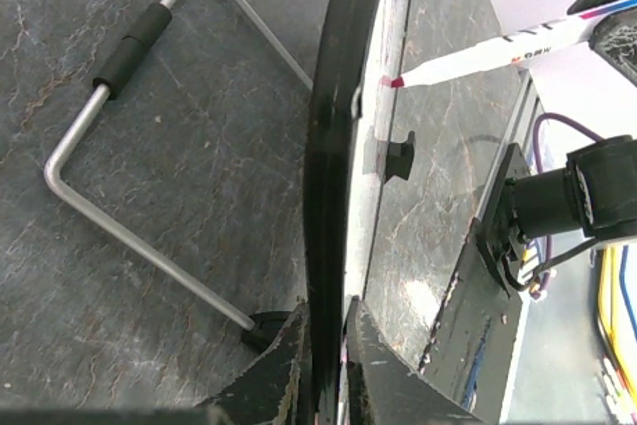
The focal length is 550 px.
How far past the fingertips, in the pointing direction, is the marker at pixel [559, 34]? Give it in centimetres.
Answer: 9.8 centimetres in the pointing direction.
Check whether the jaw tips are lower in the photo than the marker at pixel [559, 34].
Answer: Yes.
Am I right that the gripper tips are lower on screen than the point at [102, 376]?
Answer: No.
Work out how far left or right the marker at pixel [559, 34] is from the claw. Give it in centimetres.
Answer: Best guess: 8.1 centimetres to the right.
